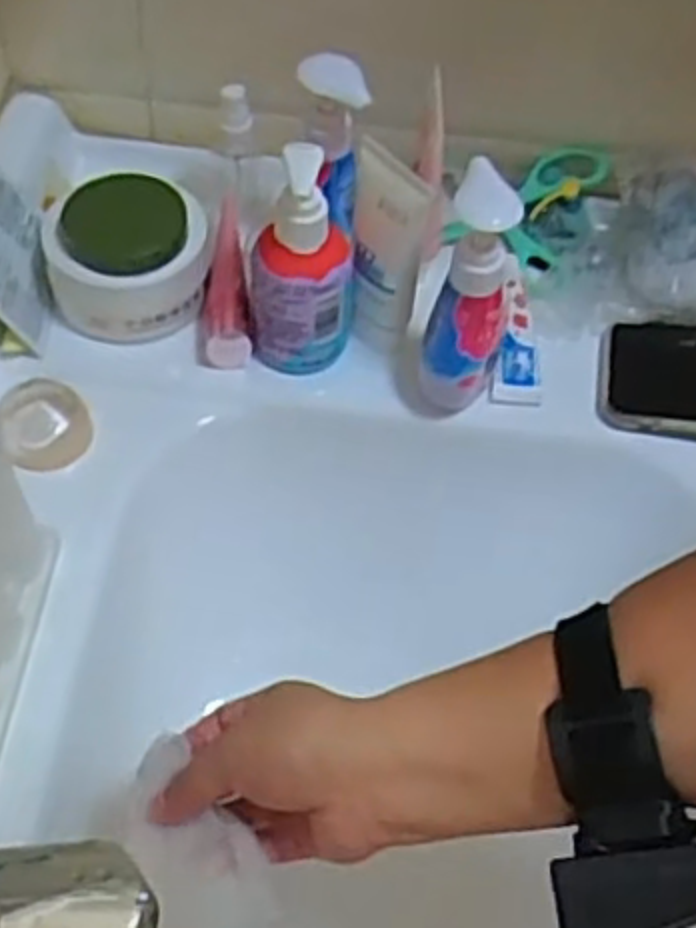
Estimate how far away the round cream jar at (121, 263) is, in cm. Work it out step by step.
Edge pixels: (40, 245), (213, 245)
Real size: about 9.8 cm
Apparent size = 213 - 40 = 173 px
Focal length: about 1150 px
Depth = focal length * real size / apparent size = 1150 * 9.8 / 173 = 65.1 cm
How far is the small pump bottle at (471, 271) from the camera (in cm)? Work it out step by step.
Edge pixels: (492, 164), (438, 412)
Real size: about 13.2 cm
Apparent size = sqrt((492 - 438)^2 + (412 - 164)^2) = 254 px
Depth = focal length * real size / apparent size = 1150 * 13.2 / 254 = 59.8 cm
